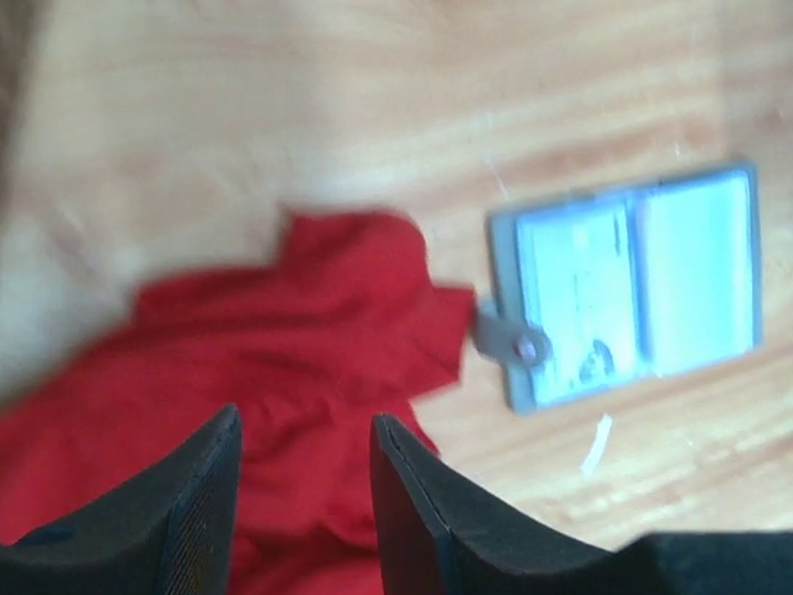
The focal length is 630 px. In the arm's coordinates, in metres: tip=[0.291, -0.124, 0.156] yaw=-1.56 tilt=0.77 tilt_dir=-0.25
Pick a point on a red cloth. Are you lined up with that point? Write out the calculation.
Red cloth: pixel (316, 338)
Spot straight below the gripper: (246, 357)
Error right in the picture ≈ 0.028 m
Error up in the picture ≈ 0.008 m
Picture right, in the arm's axes = (cos(yaw), sin(yaw)) = (cos(-1.56), sin(-1.56)) = (0.011, -1.000)
Picture up, in the arm's axes = (-sin(yaw), cos(yaw)) = (1.000, 0.011)
Move = error right × picture right + error up × picture up = 0.028 × (0.011, -1.000) + 0.008 × (1.000, 0.011) = (0.008, -0.028) m
Target = tip + move = (0.291, -0.124) + (0.008, -0.028) = (0.299, -0.152) m
Length of the move = √(0.008² + (-0.028)²) = 0.029 m
Lined up (within 0.02 m)? 0.029 ≥ 0.02, so no
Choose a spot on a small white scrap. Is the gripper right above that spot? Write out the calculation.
Small white scrap: pixel (607, 421)
Spot straight below the gripper: (246, 357)
Error right in the picture ≈ 0.207 m
Error up in the picture ≈ -0.048 m
Picture right, in the arm's axes = (cos(yaw), sin(yaw)) = (cos(-1.56), sin(-1.56)) = (0.011, -1.000)
Picture up, in the arm's axes = (-sin(yaw), cos(yaw)) = (1.000, 0.011)
Move = error right × picture right + error up × picture up = 0.207 × (0.011, -1.000) + (-0.048) × (1.000, 0.011) = (-0.046, -0.208) m
Target = tip + move = (0.291, -0.124) + (-0.046, -0.208) = (0.245, -0.332) m
Length of the move = √((-0.046)² + (-0.208)²) = 0.213 m
Lined up (within 0.02 m)? 0.213 ≥ 0.02, so no
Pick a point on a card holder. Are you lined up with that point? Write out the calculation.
Card holder: pixel (629, 287)
Spot straight below the gripper: (246, 357)
Error right in the picture ≈ 0.201 m
Error up in the picture ≈ 0.027 m
Picture right, in the arm's axes = (cos(yaw), sin(yaw)) = (cos(-1.56), sin(-1.56)) = (0.011, -1.000)
Picture up, in the arm's axes = (-sin(yaw), cos(yaw)) = (1.000, 0.011)
Move = error right × picture right + error up × picture up = 0.201 × (0.011, -1.000) + 0.027 × (1.000, 0.011) = (0.029, -0.201) m
Target = tip + move = (0.291, -0.124) + (0.029, -0.201) = (0.320, -0.325) m
Length of the move = √(0.029² + (-0.201)²) = 0.203 m
Lined up (within 0.02 m)? 0.203 ≥ 0.02, so no
